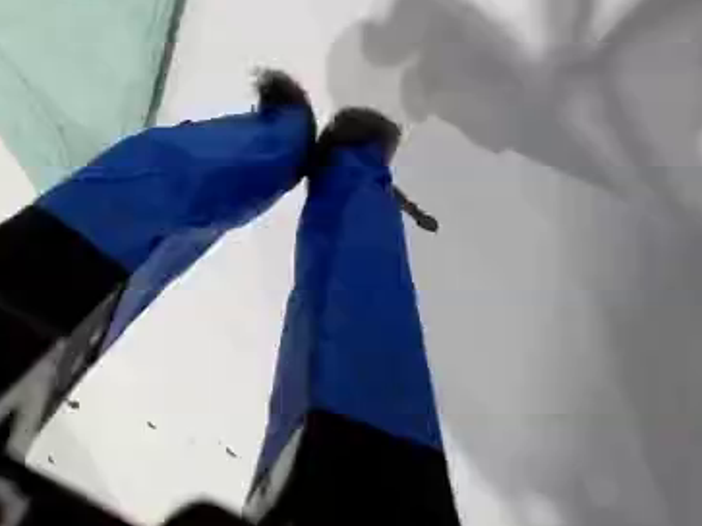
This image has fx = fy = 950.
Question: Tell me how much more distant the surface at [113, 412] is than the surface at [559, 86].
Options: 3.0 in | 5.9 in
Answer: 5.9 in

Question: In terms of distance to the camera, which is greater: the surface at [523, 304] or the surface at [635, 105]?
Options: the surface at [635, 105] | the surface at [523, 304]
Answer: the surface at [523, 304]

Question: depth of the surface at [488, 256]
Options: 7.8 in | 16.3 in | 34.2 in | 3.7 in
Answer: 7.8 in

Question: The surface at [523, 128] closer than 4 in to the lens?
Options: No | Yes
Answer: No

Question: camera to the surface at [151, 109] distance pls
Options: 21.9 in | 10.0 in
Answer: 10.0 in

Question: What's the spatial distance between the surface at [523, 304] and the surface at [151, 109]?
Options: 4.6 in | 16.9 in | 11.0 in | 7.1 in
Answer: 4.6 in

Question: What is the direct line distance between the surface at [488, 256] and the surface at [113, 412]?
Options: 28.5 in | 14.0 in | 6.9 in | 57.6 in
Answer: 6.9 in

